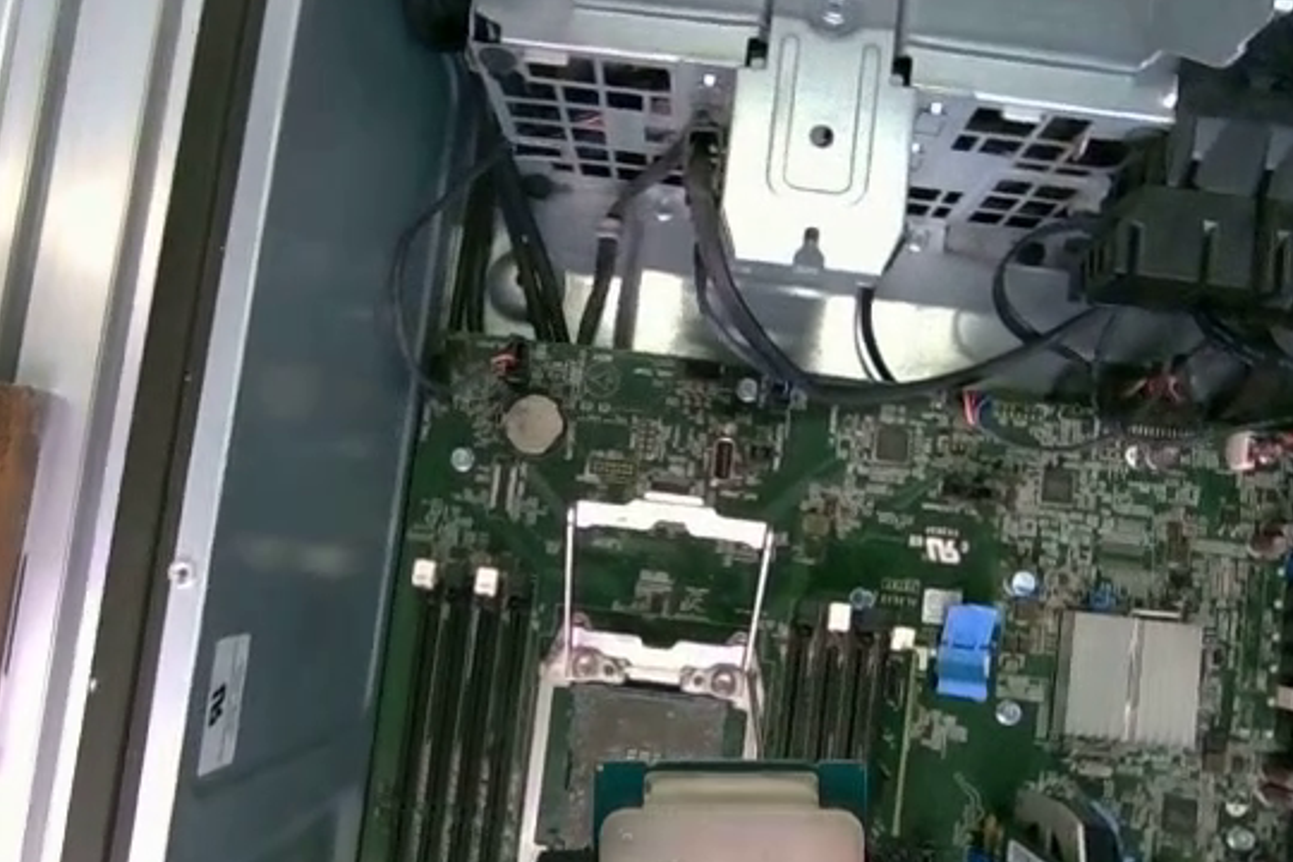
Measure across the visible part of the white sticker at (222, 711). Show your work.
Real span ≈ 3.0 cm
Edges: (215, 769), (233, 636)
Span in pixels = √((233 − 215)² + (769 − 636)²) = 134 px
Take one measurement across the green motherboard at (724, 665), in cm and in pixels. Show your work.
Real span ≈ 30.1 cm
Edges: (386, 659), (1274, 676)
Span in pixels = √((1274 − 386)² + (676 − 659)²) = 888 px
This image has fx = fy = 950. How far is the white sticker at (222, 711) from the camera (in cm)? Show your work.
Depth = focal length × real span / span in pixels = 950 × 3.0 / 134 = 21.3 cm
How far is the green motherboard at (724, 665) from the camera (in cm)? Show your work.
Depth = focal length × real span / span in pixels = 950 × 30.1 / 888 = 32.2 cm
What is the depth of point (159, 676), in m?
0.17
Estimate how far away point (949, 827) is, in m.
0.32
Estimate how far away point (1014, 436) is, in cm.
32.7
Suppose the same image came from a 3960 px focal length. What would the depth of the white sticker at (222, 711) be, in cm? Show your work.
Depth = focal length × real span / span in pixels = 3960 × 3.0 / 134 = 88.7 cm
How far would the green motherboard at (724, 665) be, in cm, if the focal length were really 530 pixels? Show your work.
Depth = focal length × real span / span in pixels = 530 × 30.1 / 888 = 18.0 cm
